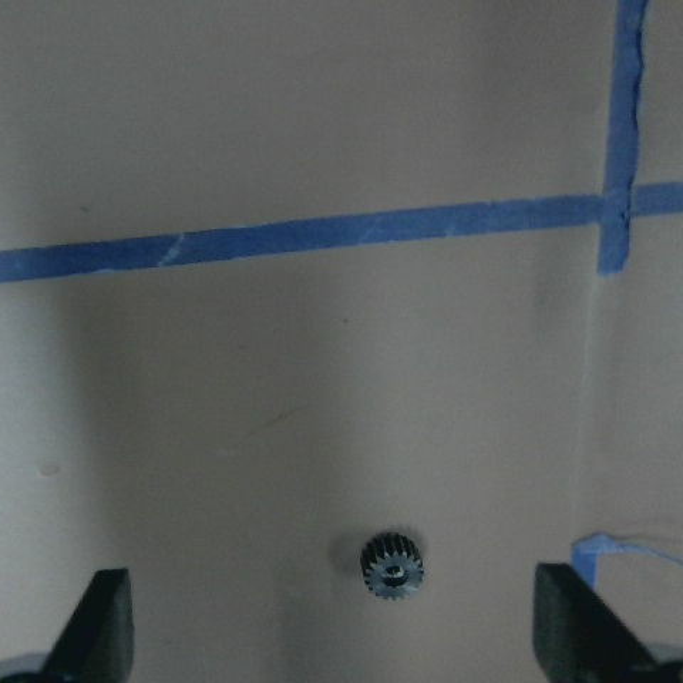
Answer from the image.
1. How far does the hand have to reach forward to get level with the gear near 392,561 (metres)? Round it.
0.07 metres
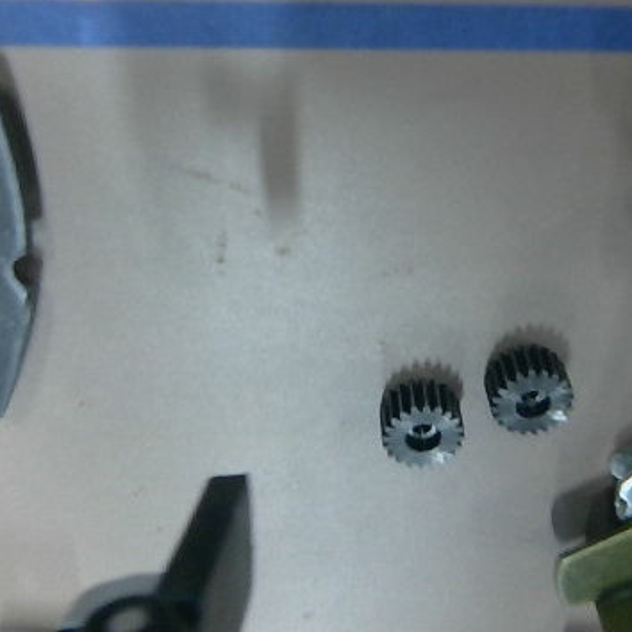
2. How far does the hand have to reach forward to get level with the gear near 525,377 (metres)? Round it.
0.05 metres
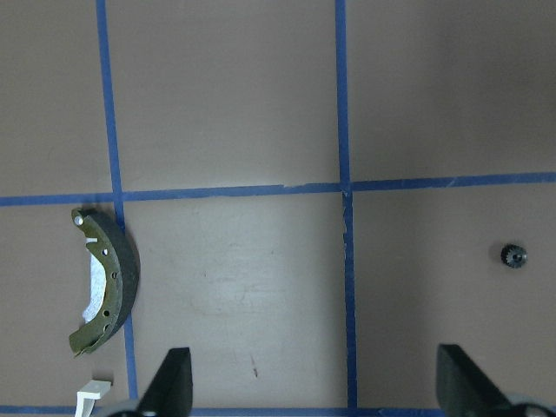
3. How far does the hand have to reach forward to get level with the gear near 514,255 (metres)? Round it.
0.24 metres
